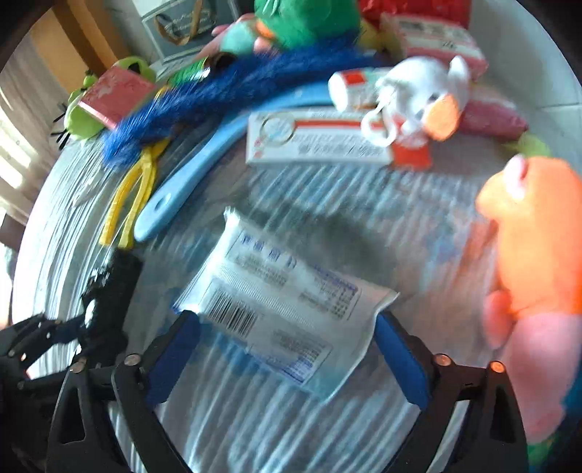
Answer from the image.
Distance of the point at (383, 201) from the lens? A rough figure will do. About 14 cm.
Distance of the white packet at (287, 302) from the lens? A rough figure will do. About 11 cm.
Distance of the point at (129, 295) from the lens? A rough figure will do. About 14 cm.
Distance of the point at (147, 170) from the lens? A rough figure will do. About 17 cm.
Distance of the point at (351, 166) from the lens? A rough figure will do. About 15 cm.
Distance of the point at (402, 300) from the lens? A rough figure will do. About 12 cm.
